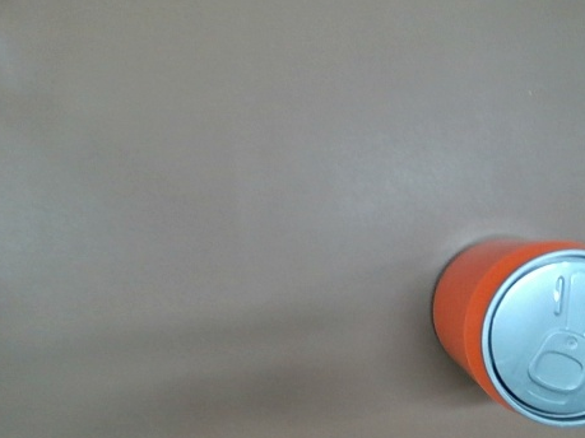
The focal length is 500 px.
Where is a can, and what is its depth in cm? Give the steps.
Pixel: (549, 322)
Endpoints: (507, 407), (584, 245)
Size in pixels = sqrt((584 - 507)^2 + (407 - 245)^2) = 179 px
Real size ≈ 16.6 cm
Depth = focal length * real size / size in pixels = 500 * 16.6 / 179 = 46.4 cm
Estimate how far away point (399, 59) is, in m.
0.630
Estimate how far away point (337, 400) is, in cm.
67.3
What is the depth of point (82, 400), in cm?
67.8
